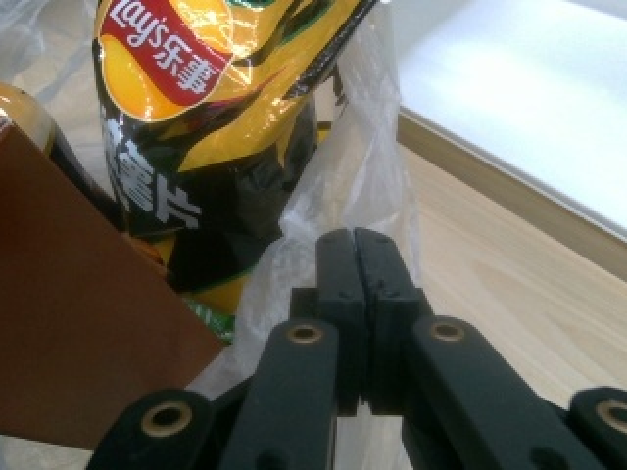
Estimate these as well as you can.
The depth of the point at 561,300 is 23 centimetres.
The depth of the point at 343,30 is 14 centimetres.
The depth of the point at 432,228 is 26 centimetres.
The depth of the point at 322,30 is 14 centimetres.
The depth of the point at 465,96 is 30 centimetres.
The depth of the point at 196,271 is 18 centimetres.
